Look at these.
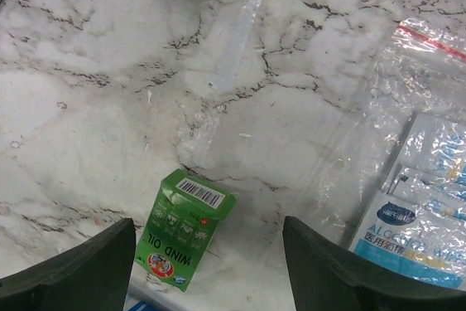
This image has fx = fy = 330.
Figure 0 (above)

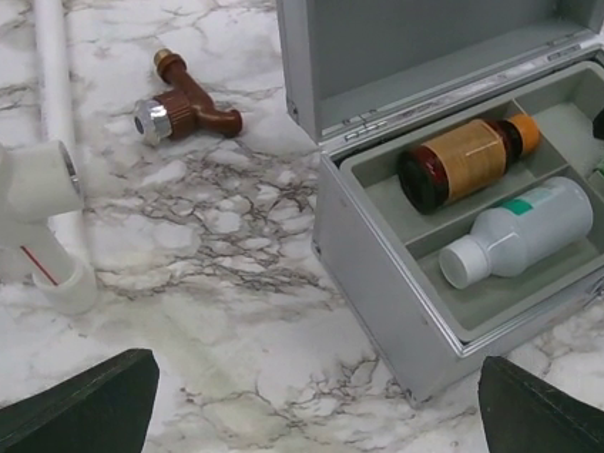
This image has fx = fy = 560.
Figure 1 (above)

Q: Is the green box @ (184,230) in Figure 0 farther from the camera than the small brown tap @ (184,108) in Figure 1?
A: No.
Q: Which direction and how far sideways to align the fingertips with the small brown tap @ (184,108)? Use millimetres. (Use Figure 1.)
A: left 123
